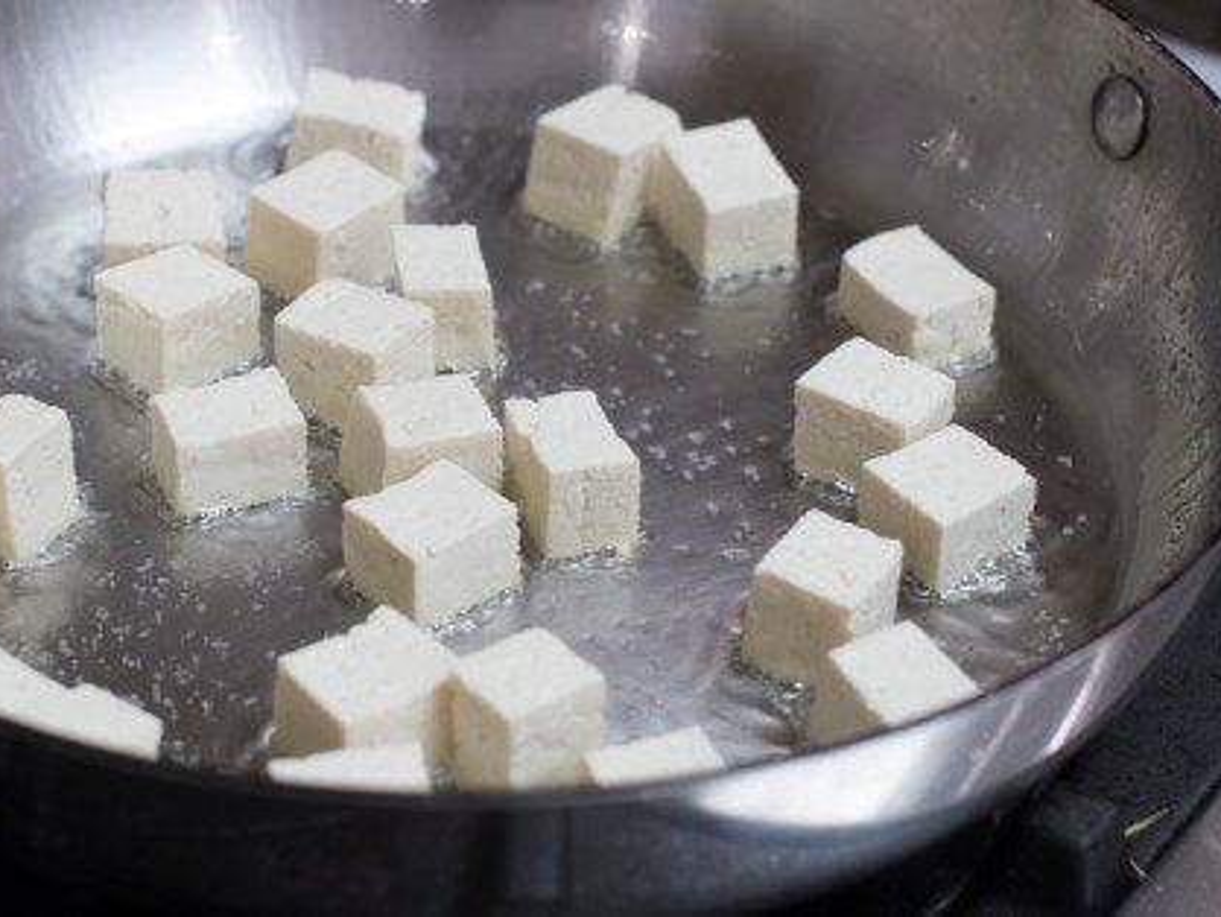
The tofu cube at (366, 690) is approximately 0.018 m in width.
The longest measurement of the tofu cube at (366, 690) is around 0.026 m.
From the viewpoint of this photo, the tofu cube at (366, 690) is 0.478 m away.
